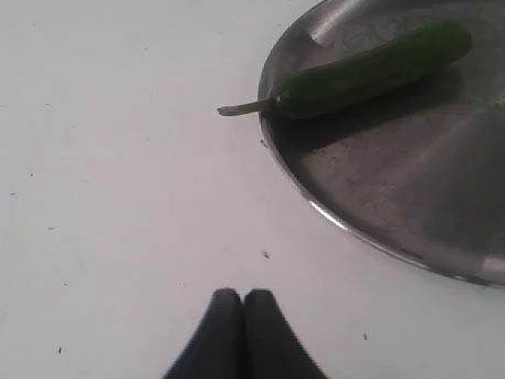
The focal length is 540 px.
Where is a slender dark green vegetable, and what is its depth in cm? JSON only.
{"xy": [322, 90], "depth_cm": 28.0}
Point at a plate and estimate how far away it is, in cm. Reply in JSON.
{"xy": [460, 172], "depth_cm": 26.9}
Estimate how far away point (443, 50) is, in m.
0.30
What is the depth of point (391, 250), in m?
0.24
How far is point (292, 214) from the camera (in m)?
0.26
